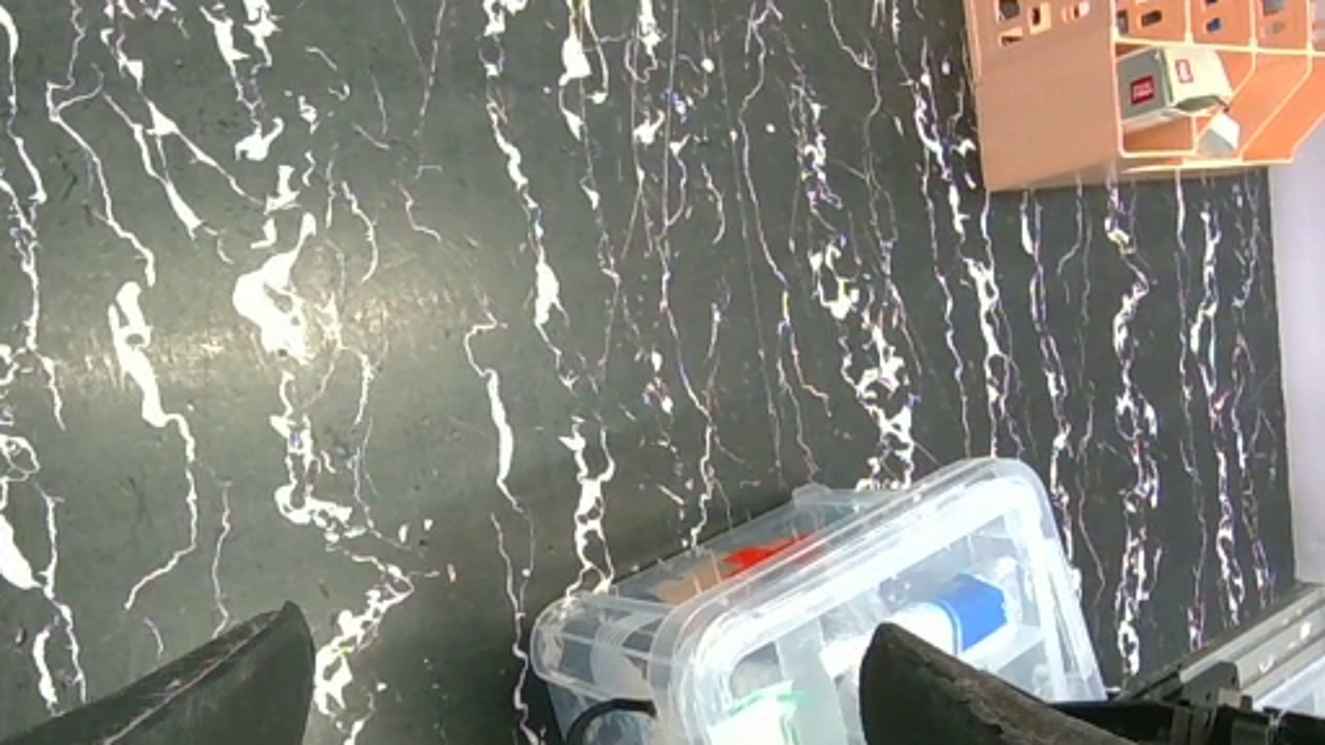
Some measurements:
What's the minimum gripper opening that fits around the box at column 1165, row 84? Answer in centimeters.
3.8
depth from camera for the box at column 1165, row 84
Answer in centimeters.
53.3
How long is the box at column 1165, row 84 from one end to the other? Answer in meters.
0.058
